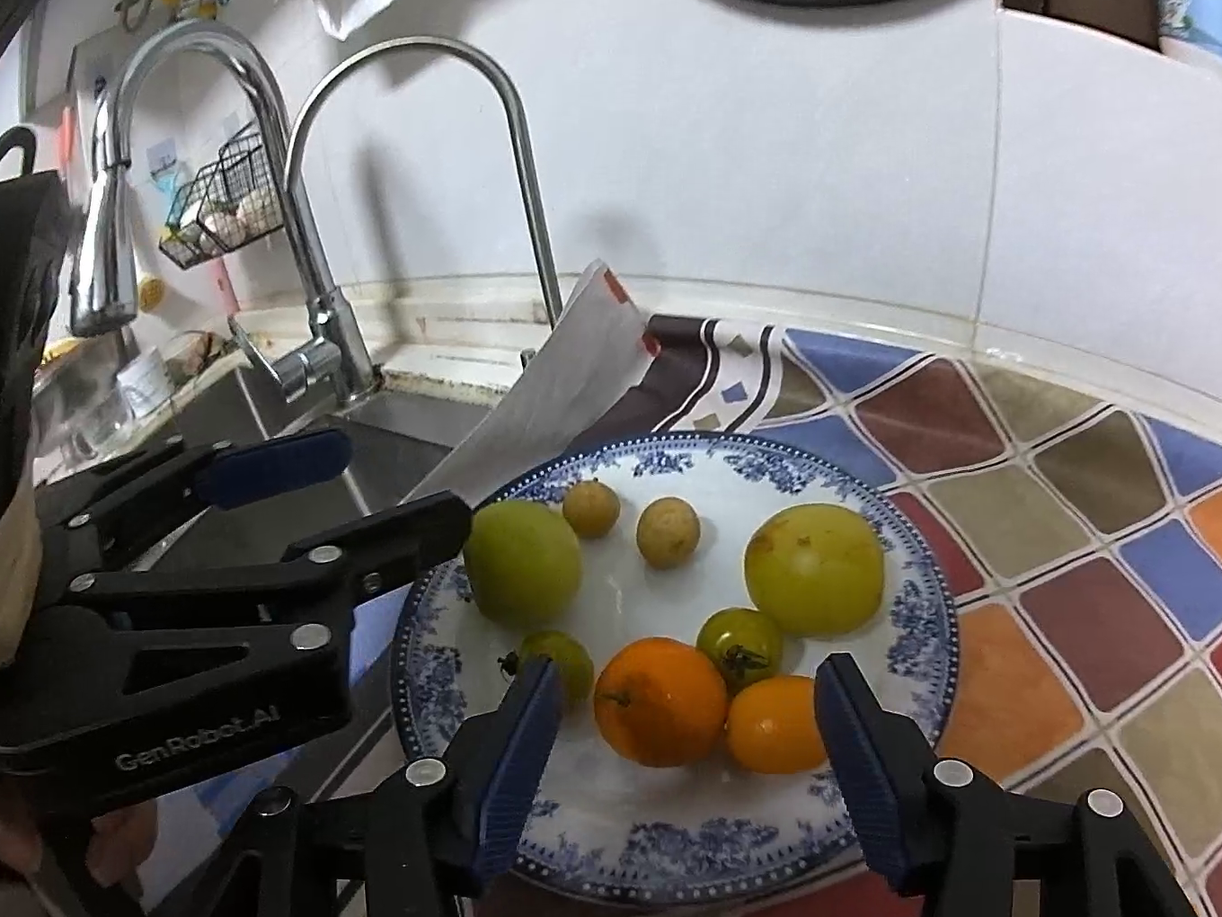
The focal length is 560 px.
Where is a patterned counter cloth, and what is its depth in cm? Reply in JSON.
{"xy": [1127, 568], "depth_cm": 20.8}
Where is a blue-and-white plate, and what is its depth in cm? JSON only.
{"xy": [623, 832], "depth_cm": 14.6}
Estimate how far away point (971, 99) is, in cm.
19.3
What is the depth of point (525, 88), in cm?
28.6
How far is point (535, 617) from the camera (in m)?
0.199
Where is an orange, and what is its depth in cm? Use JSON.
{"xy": [662, 698], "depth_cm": 15.3}
